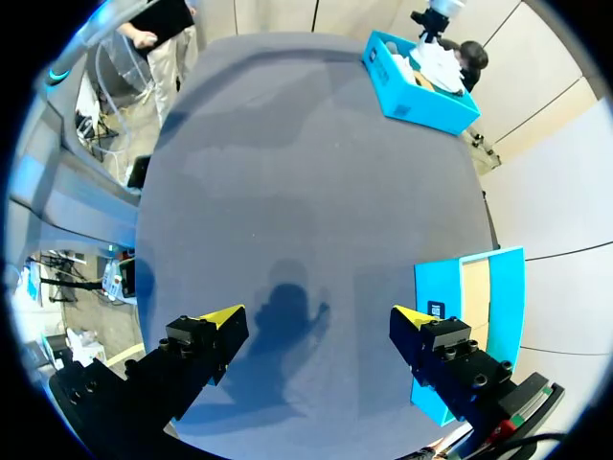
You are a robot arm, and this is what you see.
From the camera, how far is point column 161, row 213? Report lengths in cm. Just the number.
35.2
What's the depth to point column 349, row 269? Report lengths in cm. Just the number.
38.8
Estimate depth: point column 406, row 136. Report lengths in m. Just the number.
0.474
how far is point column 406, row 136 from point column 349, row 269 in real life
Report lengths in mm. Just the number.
398
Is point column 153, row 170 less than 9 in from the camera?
no
